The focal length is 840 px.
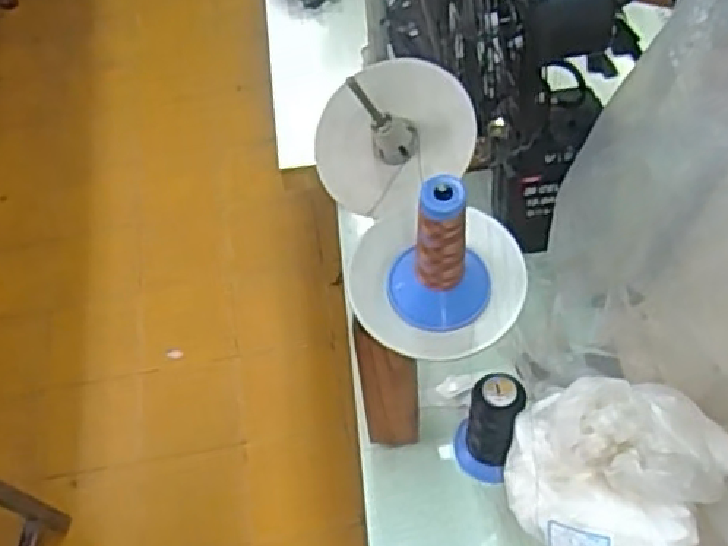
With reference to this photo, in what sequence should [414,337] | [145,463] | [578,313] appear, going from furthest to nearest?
[145,463]
[578,313]
[414,337]

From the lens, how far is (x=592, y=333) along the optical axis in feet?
2.362

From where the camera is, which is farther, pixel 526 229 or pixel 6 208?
pixel 6 208

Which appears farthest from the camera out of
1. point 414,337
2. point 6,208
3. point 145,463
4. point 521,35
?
point 6,208

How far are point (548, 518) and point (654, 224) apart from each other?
234 mm

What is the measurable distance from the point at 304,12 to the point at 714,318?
638 millimetres

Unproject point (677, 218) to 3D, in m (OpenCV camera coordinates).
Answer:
(0.226, -0.039, 0.607)

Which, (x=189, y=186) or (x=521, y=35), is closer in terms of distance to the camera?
(x=521, y=35)

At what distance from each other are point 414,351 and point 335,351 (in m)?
1.085

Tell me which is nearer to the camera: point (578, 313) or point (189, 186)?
point (578, 313)

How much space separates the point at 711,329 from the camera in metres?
0.621

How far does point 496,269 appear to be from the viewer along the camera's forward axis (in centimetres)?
58.9

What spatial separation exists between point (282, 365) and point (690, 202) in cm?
114.5

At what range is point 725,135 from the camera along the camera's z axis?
21.57 inches

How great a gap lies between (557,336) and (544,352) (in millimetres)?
19

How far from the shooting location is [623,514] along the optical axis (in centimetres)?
59.7

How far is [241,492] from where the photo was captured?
4.932ft

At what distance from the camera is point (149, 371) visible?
1.638m

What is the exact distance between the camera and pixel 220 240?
70.79 inches

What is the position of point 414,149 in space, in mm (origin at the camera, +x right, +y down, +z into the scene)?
(39, -94, 653)

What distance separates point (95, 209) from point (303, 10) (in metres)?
1.001

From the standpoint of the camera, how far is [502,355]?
0.786 meters

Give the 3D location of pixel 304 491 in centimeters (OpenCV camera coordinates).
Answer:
(-10.6, 39.2, 148.3)
